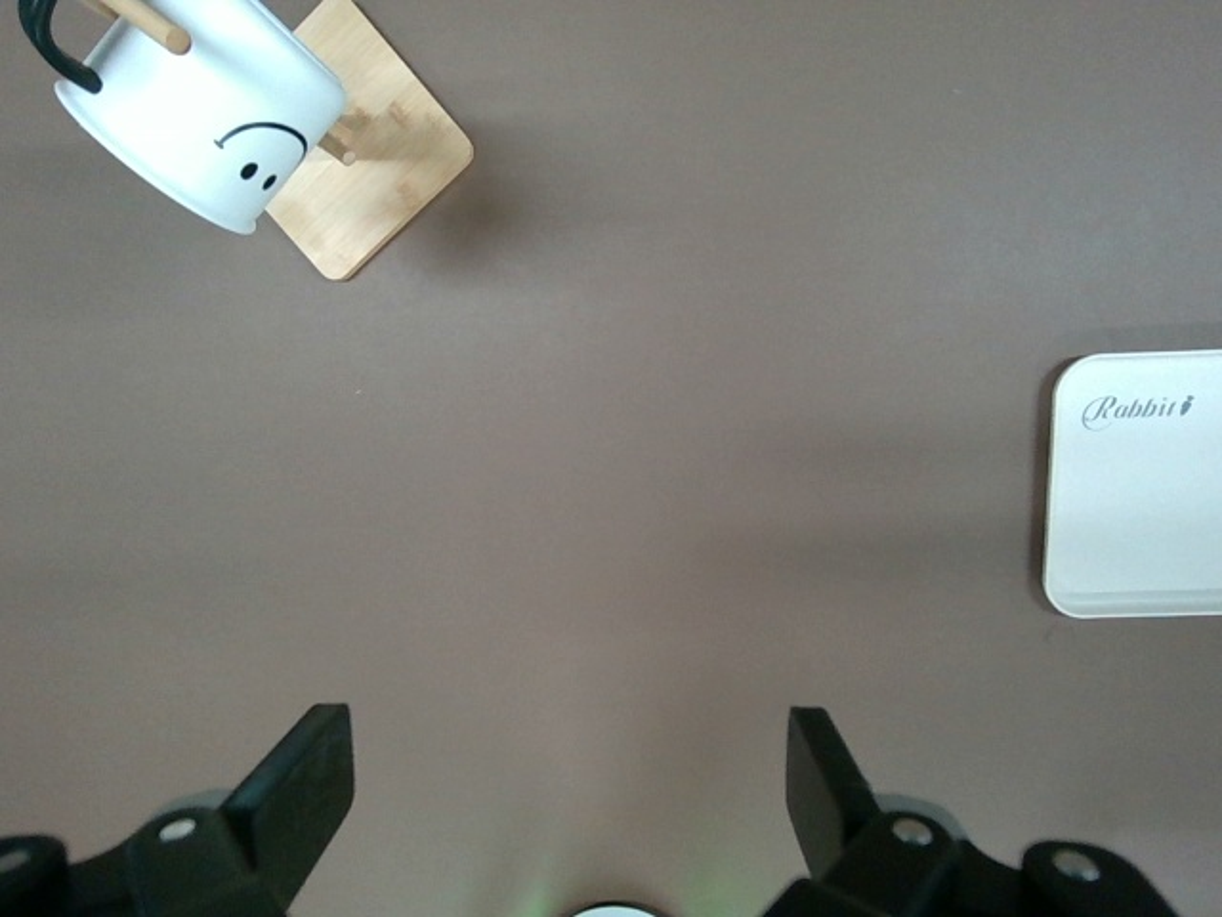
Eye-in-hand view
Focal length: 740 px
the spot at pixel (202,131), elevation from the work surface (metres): 0.294
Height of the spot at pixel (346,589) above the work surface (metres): 0.000
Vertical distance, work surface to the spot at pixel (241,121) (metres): 0.288
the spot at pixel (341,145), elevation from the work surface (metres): 0.030
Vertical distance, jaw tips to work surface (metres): 0.459
